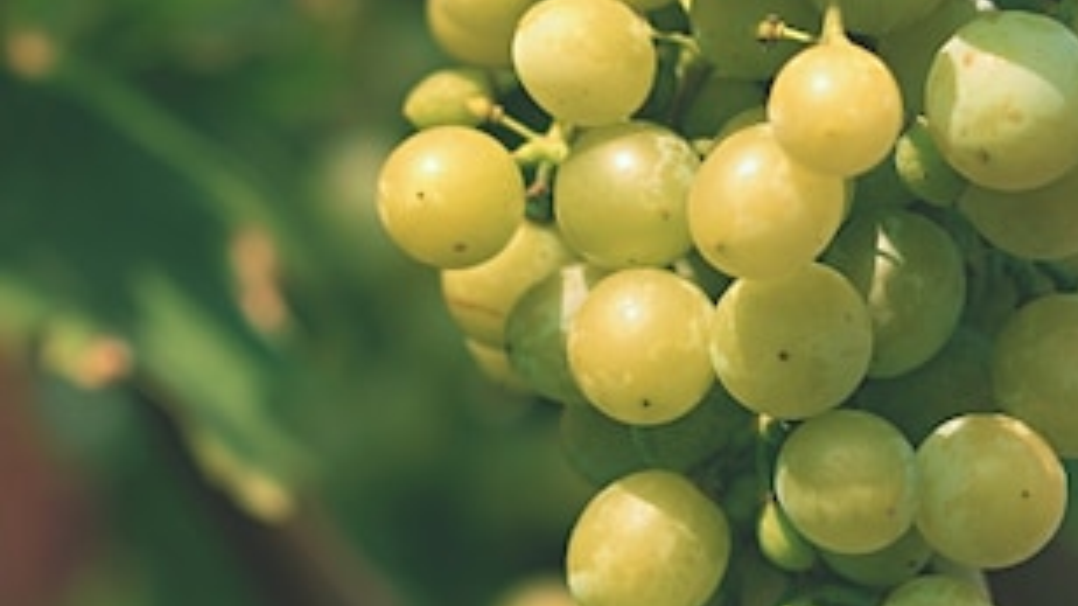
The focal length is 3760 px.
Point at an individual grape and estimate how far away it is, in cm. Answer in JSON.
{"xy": [1013, 99], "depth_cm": 36.0}
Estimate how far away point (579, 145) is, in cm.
39.3
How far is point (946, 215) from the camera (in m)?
0.391
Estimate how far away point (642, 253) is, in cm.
38.6
